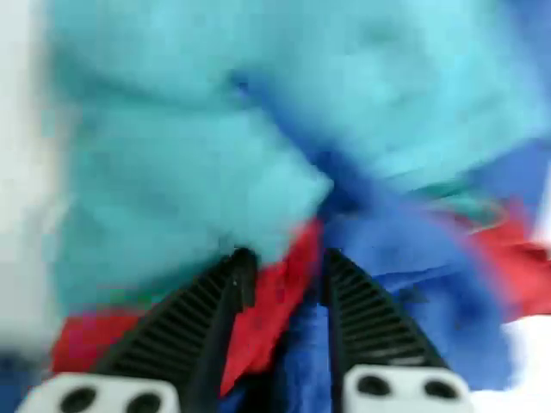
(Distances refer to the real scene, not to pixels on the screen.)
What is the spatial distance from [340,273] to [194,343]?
4.8 cm

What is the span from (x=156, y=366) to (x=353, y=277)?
0.058 meters

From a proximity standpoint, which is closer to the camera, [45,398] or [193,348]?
[45,398]

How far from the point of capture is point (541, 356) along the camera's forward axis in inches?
8.43

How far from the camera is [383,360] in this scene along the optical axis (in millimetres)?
83

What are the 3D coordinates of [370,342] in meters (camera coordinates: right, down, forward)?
(0.022, 0.031, 0.089)

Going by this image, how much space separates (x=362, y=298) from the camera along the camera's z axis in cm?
10.4

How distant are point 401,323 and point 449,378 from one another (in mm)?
20

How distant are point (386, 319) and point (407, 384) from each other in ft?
0.076

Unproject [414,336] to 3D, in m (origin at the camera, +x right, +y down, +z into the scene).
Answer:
(0.032, 0.030, 0.089)

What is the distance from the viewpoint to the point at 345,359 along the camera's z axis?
8.4 cm

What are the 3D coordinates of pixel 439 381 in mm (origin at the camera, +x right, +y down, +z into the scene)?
(32, 34, 75)

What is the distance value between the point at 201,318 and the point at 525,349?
201 millimetres

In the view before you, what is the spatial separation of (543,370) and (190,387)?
0.223 meters

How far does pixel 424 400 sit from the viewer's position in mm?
71

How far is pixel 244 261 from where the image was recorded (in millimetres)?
124

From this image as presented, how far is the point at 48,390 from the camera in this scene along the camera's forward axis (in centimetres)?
7.1

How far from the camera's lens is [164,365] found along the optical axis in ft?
0.274

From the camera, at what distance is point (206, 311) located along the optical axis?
0.101m
